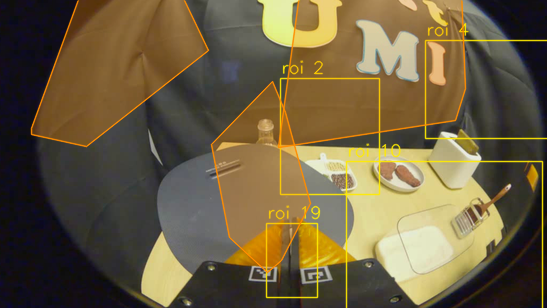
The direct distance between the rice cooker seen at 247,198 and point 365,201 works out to 35.7 cm.
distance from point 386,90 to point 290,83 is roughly 47.0 cm
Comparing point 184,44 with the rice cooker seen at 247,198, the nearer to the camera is the rice cooker seen at 247,198.
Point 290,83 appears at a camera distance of 62.1 cm.
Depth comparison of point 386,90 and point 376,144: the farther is point 376,144.
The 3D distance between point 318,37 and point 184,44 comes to 55.8 cm.
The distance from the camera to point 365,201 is 40.6 cm.
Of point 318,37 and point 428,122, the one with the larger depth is point 428,122.
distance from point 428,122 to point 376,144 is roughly 42.4 cm
